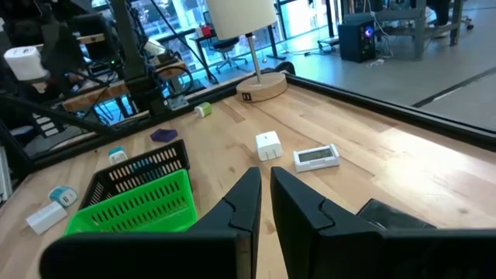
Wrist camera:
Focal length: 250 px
I need the approach-axis distance from the fingertips to the grey digit display near 324,153.
Answer:
24cm
Relative to the hand, does the grey digit display near 324,153 fall on the left or right?
Answer:
Right
